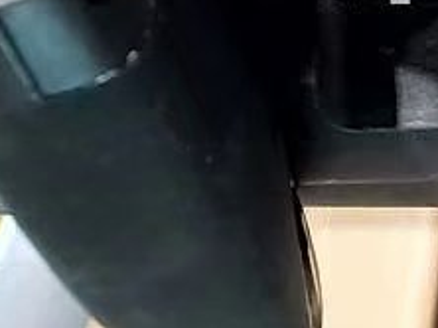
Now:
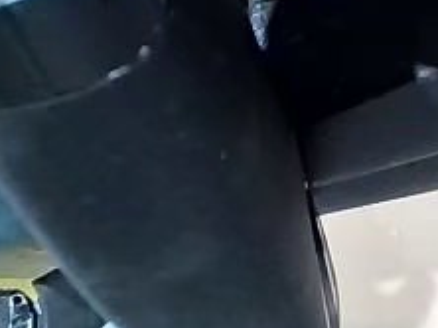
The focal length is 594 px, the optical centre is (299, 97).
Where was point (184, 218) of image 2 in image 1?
on the gripper
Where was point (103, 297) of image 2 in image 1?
on the gripper
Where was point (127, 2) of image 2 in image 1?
on the gripper
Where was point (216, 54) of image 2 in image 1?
on the gripper
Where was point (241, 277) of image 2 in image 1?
on the gripper
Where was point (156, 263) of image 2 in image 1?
on the gripper
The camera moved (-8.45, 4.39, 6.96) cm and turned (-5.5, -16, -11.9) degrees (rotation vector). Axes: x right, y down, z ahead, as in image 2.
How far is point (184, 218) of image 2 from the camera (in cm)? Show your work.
Same point in image 1: it moves with the camera, so can't triangulate
Depth ≈ 7.6 cm
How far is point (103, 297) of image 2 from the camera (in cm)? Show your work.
Same point in image 1: it moves with the camera, so can't triangulate
Depth ≈ 8.3 cm
